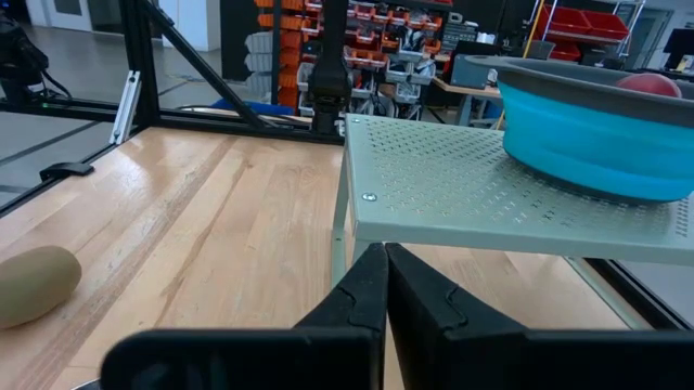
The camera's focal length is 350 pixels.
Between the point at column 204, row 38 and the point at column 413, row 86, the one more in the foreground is the point at column 413, row 86.
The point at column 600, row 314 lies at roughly 0.37m from the camera.
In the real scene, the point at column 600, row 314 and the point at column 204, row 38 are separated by 5.43m, point to point.
